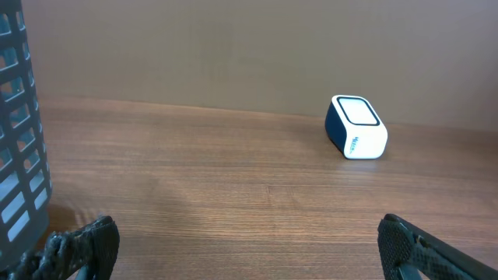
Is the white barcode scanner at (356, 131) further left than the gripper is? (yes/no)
No
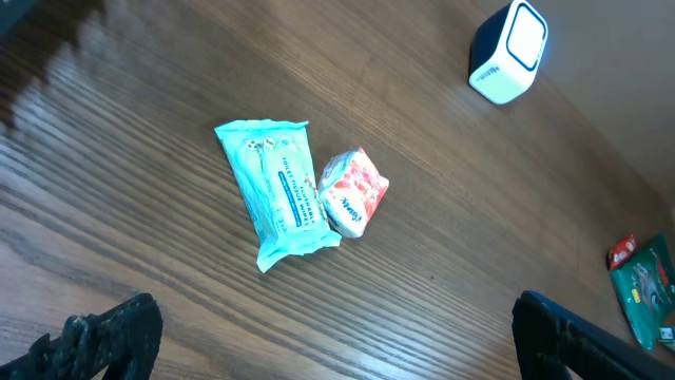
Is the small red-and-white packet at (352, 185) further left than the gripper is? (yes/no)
No
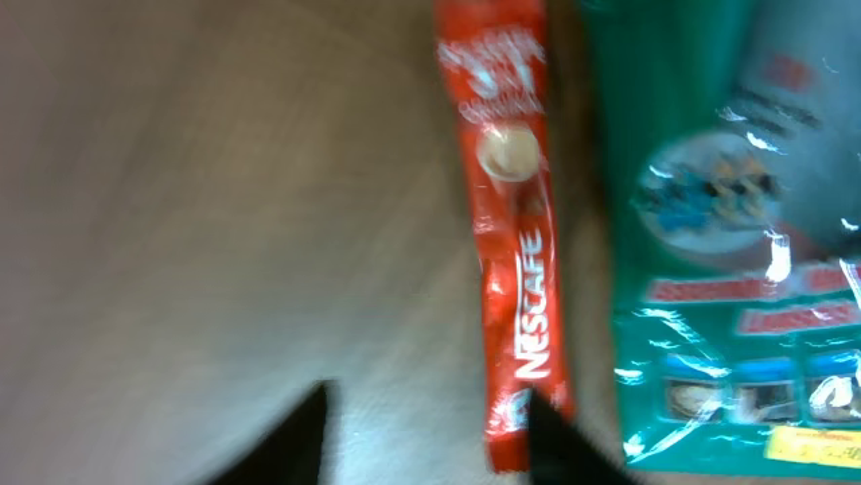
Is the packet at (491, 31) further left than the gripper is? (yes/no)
No
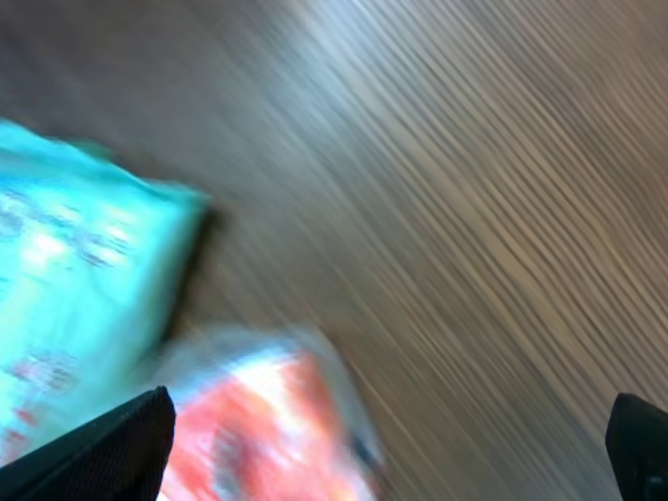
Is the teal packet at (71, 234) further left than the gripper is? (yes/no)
Yes
